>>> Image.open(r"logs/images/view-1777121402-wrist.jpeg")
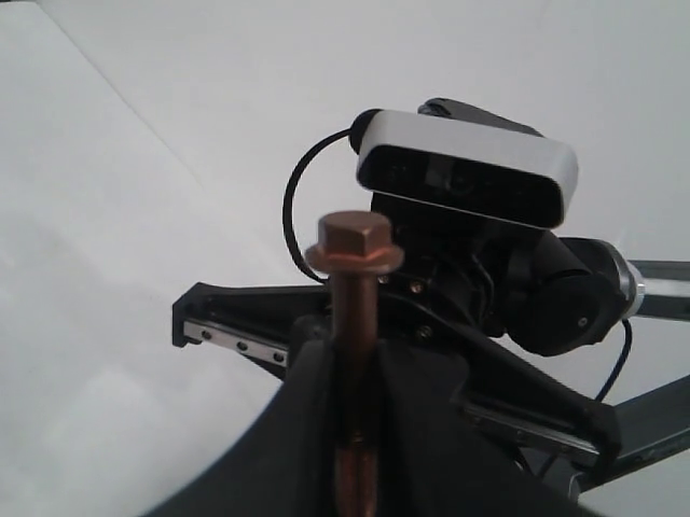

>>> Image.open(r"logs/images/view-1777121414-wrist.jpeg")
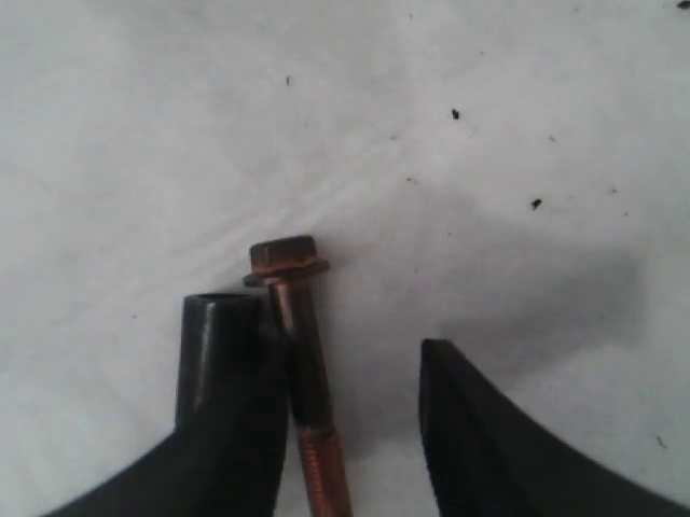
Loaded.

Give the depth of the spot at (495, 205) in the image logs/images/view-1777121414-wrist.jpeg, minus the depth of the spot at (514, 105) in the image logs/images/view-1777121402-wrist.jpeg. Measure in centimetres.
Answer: -52.4 cm
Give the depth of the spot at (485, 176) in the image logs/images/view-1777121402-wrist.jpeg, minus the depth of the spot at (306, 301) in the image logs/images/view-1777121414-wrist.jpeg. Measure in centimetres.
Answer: 6.3 cm
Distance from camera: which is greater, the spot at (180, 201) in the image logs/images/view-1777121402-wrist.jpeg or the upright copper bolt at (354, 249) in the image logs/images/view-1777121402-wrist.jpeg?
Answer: the spot at (180, 201) in the image logs/images/view-1777121402-wrist.jpeg
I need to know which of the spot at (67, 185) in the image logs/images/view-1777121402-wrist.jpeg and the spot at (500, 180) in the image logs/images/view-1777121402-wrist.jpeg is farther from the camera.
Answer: the spot at (67, 185) in the image logs/images/view-1777121402-wrist.jpeg
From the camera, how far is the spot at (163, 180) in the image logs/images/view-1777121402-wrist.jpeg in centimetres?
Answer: roughly 64.9 cm
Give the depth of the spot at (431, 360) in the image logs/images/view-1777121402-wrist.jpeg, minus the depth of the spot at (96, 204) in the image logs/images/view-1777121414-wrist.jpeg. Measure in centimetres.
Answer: 5.6 cm
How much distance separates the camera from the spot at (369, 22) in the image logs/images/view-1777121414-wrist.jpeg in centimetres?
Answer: roughly 12.9 cm
